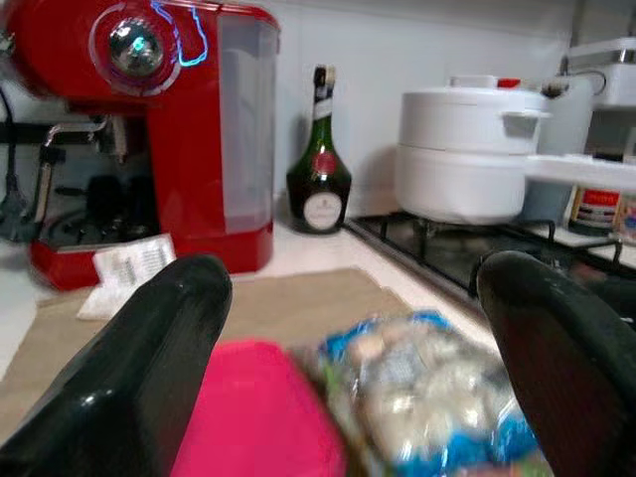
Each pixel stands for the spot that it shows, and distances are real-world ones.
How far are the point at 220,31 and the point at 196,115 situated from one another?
8.2cm

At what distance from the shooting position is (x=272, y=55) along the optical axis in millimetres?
441

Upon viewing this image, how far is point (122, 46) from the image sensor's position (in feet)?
1.132

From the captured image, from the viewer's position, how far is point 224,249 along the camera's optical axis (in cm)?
44.5

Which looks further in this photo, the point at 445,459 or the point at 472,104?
the point at 472,104

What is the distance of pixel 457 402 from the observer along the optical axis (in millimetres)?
206

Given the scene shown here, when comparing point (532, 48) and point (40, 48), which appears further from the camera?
point (532, 48)

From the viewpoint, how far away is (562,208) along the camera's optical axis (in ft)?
2.227

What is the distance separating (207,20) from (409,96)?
0.934 ft

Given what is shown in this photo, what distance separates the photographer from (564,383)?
7.0 centimetres

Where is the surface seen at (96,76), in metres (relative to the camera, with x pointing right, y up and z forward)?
(-0.194, 0.146, 0.349)

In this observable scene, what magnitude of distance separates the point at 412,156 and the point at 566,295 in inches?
19.87

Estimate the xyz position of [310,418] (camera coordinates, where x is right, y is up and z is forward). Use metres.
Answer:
(-0.004, -0.072, 0.167)

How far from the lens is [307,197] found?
583 mm

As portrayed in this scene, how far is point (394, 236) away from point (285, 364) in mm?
419

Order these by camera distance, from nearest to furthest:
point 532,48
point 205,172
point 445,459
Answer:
point 445,459, point 205,172, point 532,48

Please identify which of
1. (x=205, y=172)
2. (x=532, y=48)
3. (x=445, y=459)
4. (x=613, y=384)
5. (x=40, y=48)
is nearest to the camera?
(x=613, y=384)

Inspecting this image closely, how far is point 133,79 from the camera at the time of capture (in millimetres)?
359

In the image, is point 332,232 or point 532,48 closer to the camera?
point 332,232

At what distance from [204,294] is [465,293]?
0.377m

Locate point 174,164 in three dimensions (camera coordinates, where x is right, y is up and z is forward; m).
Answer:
(-0.145, 0.079, 0.404)

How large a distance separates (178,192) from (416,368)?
29.9 centimetres

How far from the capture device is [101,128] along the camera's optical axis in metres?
0.403
